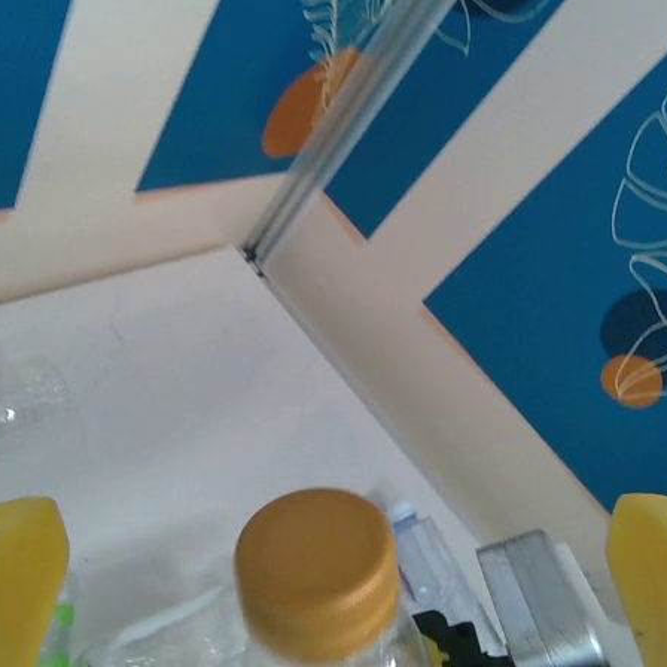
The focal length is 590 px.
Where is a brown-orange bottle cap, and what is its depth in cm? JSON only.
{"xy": [314, 562], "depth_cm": 13.8}
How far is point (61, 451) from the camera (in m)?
0.525
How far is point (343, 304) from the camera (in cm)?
84.5
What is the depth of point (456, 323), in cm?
74.8
